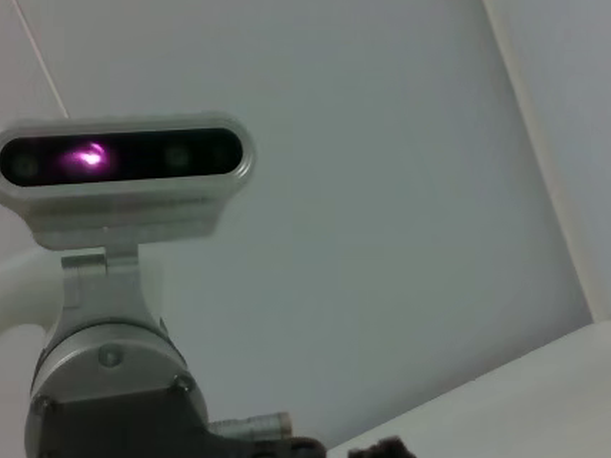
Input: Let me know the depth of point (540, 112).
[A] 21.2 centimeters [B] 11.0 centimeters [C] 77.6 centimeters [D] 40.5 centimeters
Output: [C]
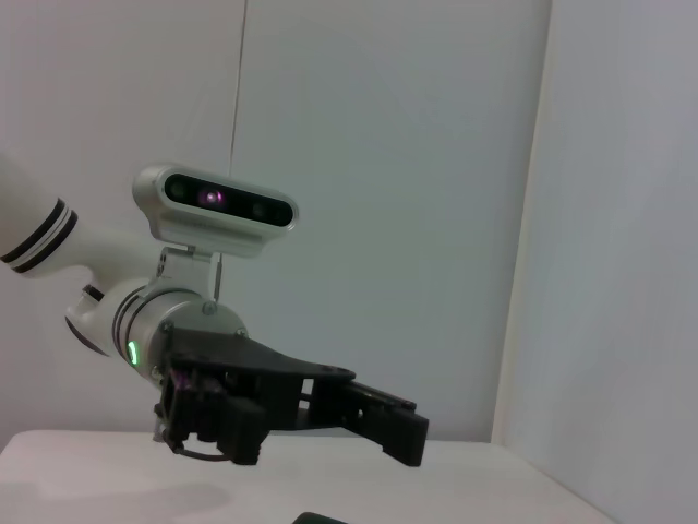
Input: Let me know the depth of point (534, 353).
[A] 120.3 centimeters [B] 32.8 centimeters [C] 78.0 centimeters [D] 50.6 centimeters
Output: [C]
